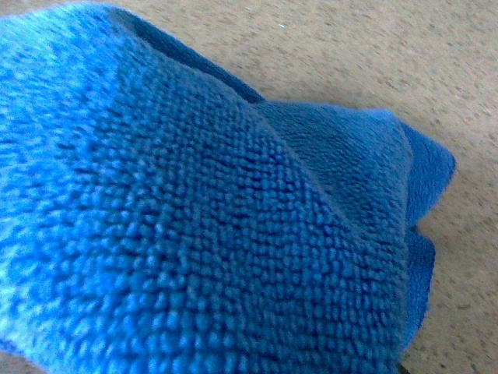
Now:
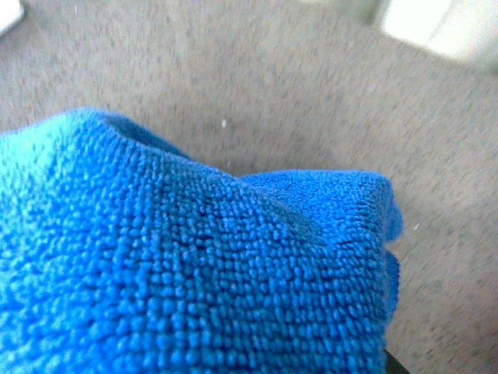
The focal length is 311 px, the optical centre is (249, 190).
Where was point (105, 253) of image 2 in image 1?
moved
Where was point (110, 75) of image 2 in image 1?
out of view
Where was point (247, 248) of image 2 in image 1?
moved
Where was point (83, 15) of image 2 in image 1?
out of view
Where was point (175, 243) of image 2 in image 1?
moved
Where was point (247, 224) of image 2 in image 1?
moved
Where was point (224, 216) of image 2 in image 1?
moved
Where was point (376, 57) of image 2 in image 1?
out of view
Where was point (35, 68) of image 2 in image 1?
out of view
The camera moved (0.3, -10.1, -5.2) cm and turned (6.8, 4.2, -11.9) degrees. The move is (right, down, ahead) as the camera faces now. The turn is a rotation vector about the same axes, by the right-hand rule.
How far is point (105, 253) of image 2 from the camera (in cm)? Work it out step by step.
Same point in image 1: it moved, so can't triangulate
Depth ~ 5.8 cm
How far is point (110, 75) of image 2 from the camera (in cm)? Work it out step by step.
Same point in image 1: out of view, so can't triangulate
Depth ~ 34.7 cm
